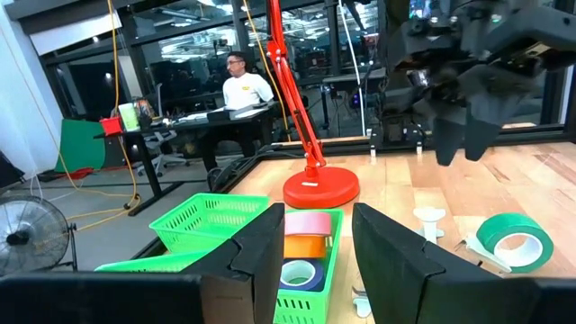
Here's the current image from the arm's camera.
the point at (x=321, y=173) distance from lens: 612 millimeters
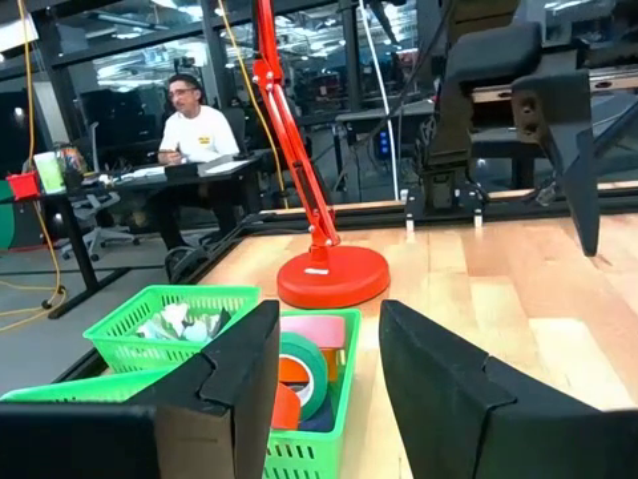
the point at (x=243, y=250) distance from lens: 768 millimeters
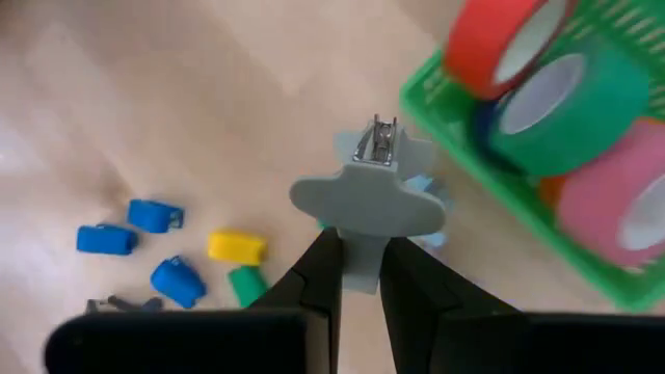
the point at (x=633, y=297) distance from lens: 156 millimeters
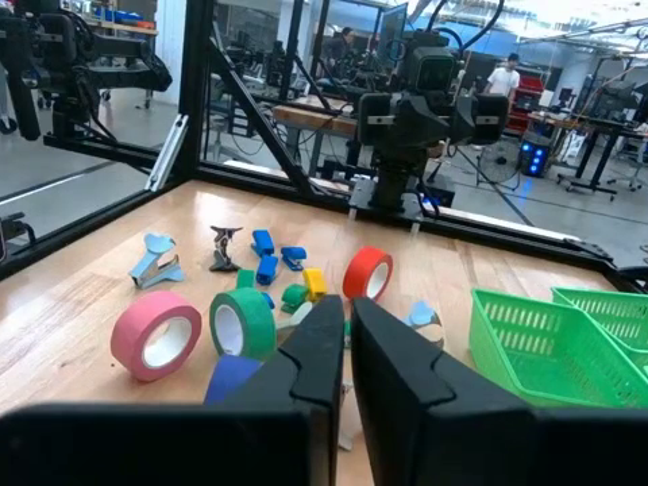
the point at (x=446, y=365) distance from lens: 70 millimeters
